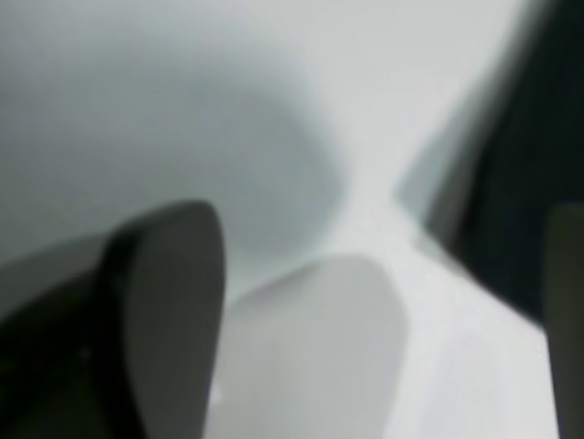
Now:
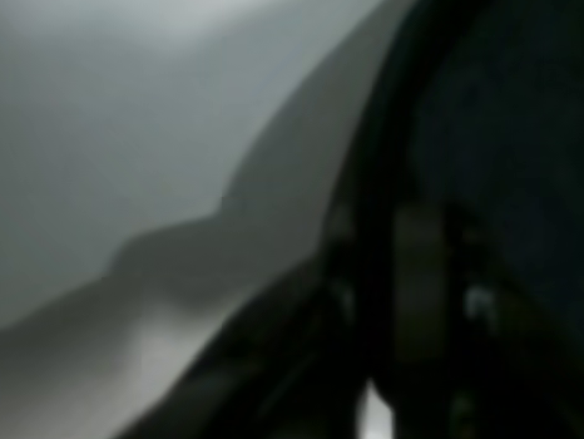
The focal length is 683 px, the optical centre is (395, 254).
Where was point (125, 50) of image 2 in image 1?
[223, 53]
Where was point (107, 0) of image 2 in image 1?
[206, 14]
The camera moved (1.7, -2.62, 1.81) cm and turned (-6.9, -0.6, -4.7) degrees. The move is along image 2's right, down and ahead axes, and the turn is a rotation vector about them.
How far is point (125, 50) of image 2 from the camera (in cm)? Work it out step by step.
Same point in image 1: (223, 53)
Lens distortion: small
Corrected for the turn = (223, 53) rotated by (6.9, 0.6, 4.7) degrees = (244, -53)
Shift in x = 244 − 125 = 119 px
Pixels from centre = 244 − 395 = -151 px
Depth = (focal length × move right − pixels from centre × move ahead) / shift = (683 × 1.7 − (-151) × 1.81) / 119 = (1161.1 − (-273.31)) / 119 = 1434.41 / 119 = 12.1 cm
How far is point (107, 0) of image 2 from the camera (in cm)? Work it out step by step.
Same point in image 1: (206, 14)
Lens distortion: small
Corrected for the turn = (206, 14) rotated by (6.9, 0.6, 4.7) degrees = (229, -98)
Shift in x = 229 − 107 = 122 px
Pixels from centre = 229 − 395 = -166 px
Depth = (focal length × move right − pixels from centre × move ahead) / shift = (683 × 1.7 − (-166) × 1.81) / 122 = (1161.1 − (-300.46)) / 122 = 1461.56 / 122 = 12.0 cm
